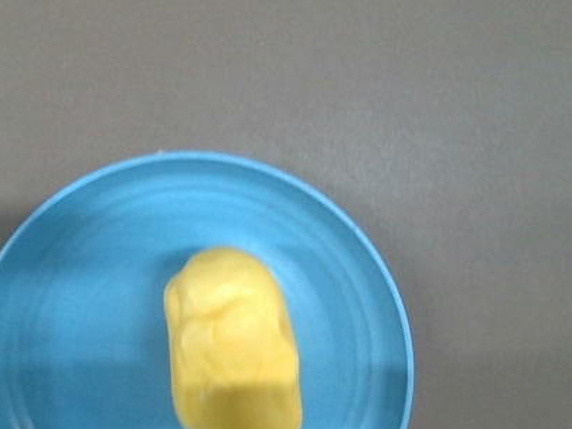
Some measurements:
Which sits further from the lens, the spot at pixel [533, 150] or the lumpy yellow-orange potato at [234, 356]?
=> the spot at pixel [533, 150]
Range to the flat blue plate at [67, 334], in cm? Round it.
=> 24 centimeters
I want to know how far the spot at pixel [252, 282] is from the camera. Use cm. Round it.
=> 21 centimeters
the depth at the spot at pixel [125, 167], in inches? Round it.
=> 9 inches
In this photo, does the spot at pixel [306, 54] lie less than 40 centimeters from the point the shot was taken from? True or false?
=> true
